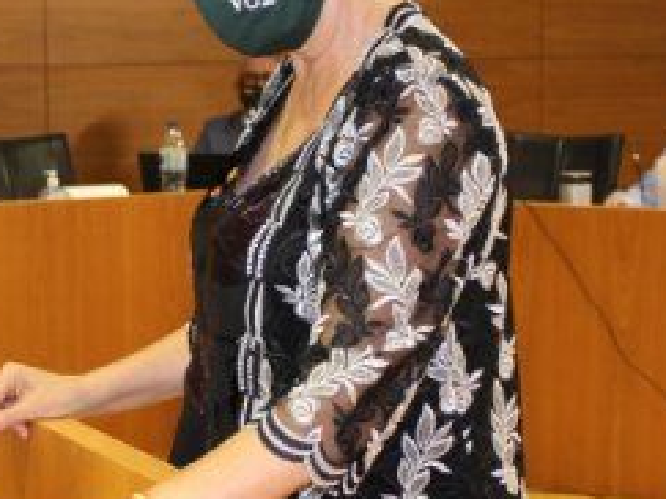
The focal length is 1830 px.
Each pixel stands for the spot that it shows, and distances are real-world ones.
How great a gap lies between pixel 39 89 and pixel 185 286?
2.07 metres

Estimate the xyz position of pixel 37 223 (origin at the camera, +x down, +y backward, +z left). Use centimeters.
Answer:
(-8, -548, 89)

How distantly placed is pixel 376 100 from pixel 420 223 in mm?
135

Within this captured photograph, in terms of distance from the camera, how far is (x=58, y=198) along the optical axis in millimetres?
5549

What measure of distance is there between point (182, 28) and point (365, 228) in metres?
6.42

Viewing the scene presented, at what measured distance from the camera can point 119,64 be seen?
25.4ft

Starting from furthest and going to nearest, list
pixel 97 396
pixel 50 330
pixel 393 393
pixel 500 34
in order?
pixel 500 34
pixel 50 330
pixel 97 396
pixel 393 393

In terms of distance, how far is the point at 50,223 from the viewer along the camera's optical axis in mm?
5511

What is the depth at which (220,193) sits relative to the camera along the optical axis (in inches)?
77.7

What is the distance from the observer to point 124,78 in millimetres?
7759

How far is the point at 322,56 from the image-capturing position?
1845mm

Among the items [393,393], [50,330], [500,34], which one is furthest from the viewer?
[500,34]

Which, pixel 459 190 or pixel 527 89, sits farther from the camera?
pixel 527 89

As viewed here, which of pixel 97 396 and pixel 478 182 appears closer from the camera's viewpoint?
pixel 478 182

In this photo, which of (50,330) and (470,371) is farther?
(50,330)

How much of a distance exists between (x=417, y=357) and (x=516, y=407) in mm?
228

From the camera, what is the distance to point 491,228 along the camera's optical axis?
1666 mm

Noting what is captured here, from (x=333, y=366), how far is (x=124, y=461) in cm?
38

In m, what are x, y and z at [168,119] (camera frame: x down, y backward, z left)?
(-0.56, -7.86, 0.71)

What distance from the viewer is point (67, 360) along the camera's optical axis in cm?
553

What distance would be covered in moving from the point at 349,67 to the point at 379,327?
14.5 inches

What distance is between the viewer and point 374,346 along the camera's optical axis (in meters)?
1.55

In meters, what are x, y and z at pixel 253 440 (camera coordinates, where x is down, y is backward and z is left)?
(0.16, -1.58, 0.07)
